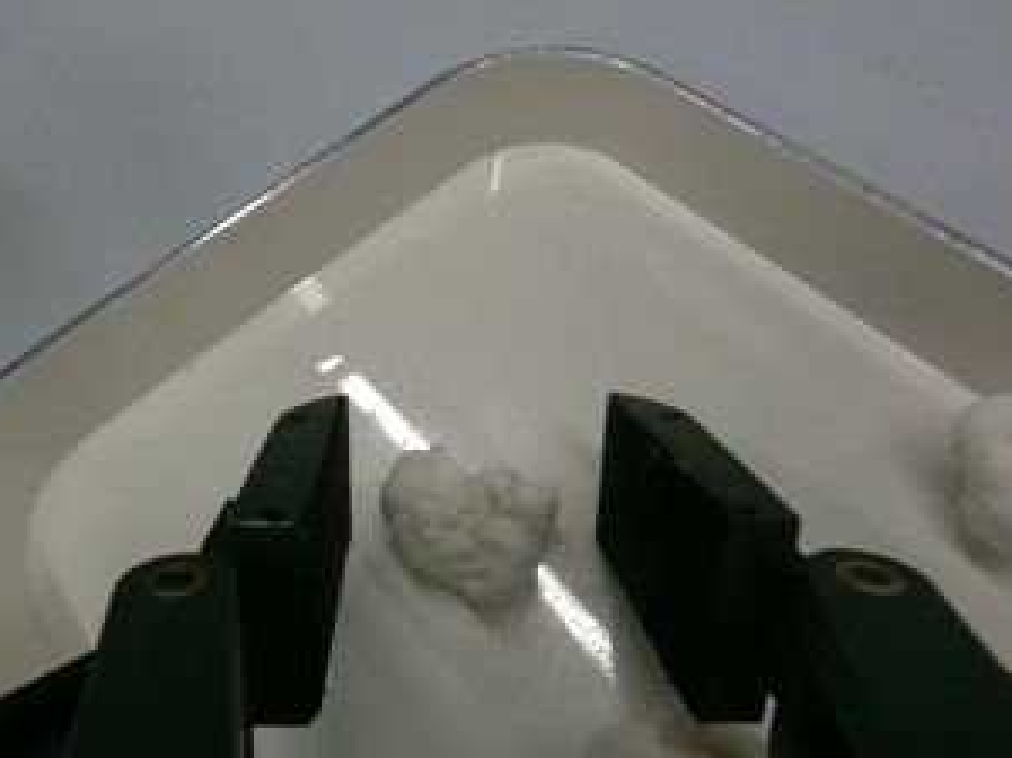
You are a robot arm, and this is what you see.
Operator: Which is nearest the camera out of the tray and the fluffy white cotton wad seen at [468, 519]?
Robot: fluffy white cotton wad
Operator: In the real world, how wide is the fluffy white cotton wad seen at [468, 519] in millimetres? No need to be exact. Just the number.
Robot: 16
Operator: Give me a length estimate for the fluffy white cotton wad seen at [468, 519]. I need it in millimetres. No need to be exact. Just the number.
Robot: 23
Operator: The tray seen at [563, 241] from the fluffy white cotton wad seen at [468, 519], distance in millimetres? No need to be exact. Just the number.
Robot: 65
